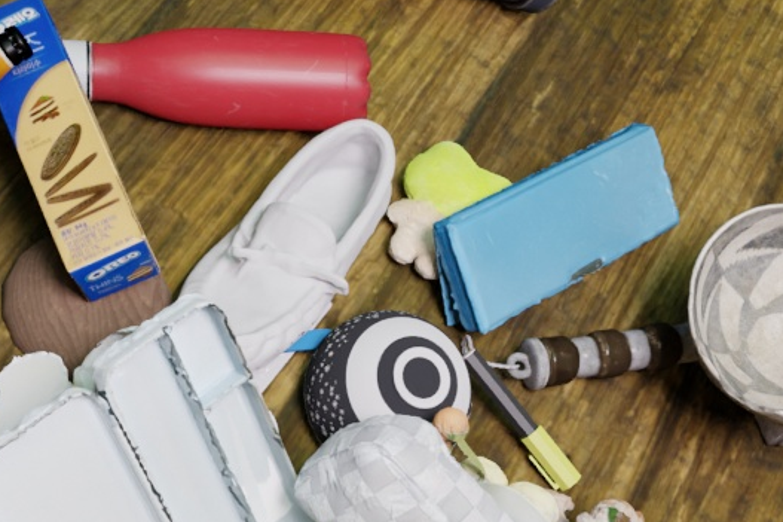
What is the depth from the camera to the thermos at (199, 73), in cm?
100.9
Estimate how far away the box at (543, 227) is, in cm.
106.1
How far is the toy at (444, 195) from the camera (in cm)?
105.1
